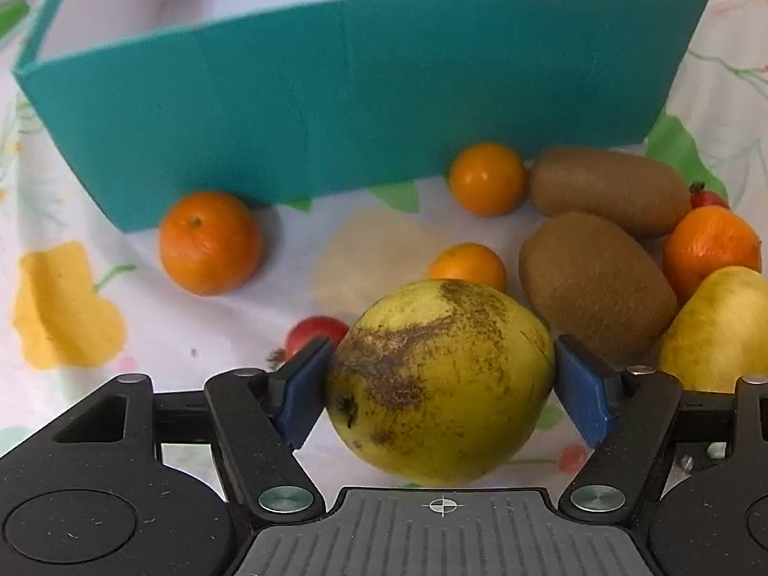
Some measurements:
Prompt: quick one: does the speckled yellow fruit located at x=740, y=326 move right or left to get to the speckled yellow-green fruit located at x=441, y=377?
Response: left

Prompt: In the image, should the speckled yellow fruit located at x=740, y=326 move up or down to reach the teal box located at x=292, y=20?
Response: up

Prompt: Based on the photo, is the speckled yellow-green fruit located at x=441, y=377 narrow enough to grip with fingers that open to 10cm?
Response: yes

Prompt: Toward the teal box located at x=292, y=20 in the image: is the speckled yellow-green fruit located at x=441, y=377 moved up or down?
Response: up

